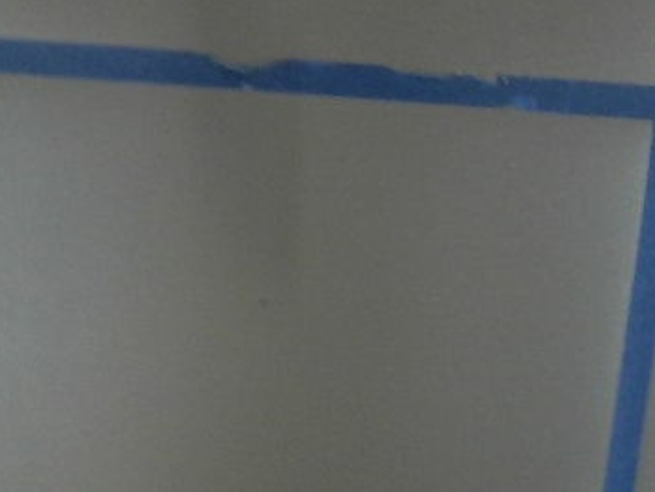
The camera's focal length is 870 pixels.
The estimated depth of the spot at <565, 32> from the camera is 0.246 meters.
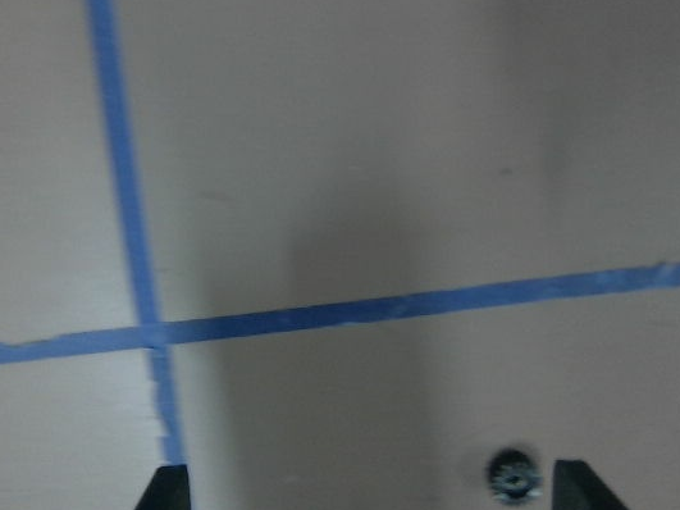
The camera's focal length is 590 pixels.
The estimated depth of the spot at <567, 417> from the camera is 0.260 meters.
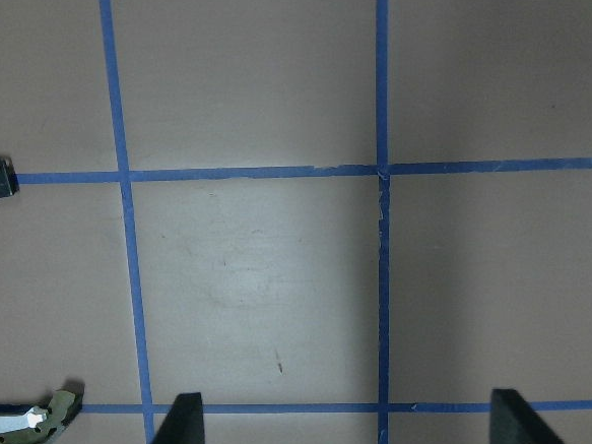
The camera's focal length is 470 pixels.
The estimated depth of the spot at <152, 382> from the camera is 0.479 meters.
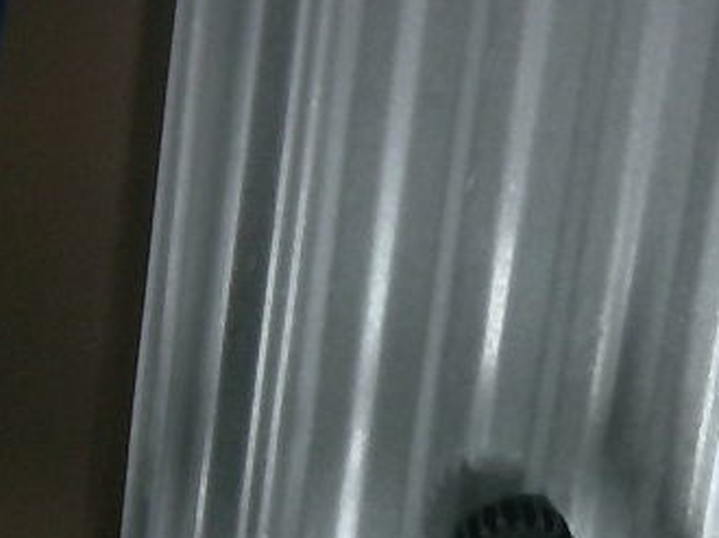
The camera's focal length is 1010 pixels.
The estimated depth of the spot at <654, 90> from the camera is 0.167 meters.
